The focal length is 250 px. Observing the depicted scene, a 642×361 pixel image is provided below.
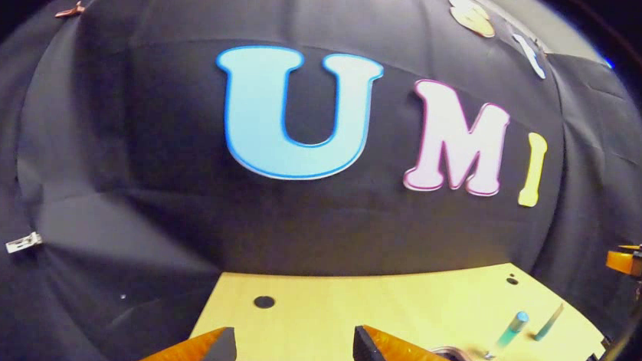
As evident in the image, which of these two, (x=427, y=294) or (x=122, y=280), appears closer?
(x=122, y=280)

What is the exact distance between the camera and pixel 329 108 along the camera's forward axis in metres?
0.49

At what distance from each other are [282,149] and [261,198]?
0.431 feet

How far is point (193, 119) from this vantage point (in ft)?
1.48

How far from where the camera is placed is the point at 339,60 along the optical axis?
1.533 ft

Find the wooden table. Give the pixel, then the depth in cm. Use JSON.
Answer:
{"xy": [388, 306], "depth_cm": 52.3}

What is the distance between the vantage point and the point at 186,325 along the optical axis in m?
0.46

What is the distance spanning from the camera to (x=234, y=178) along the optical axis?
504mm

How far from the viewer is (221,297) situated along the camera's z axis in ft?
1.55

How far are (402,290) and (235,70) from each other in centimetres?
73.2

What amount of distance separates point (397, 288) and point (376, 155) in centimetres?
41.3

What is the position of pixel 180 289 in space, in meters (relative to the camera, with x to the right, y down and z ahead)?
(-0.370, 0.312, 0.516)

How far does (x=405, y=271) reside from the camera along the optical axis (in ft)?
2.13

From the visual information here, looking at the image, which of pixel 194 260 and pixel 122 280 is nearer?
pixel 122 280

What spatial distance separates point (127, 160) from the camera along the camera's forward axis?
1.457ft

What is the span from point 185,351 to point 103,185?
1.895ft

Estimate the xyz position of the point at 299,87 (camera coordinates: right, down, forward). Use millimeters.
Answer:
(-40, -217, 473)
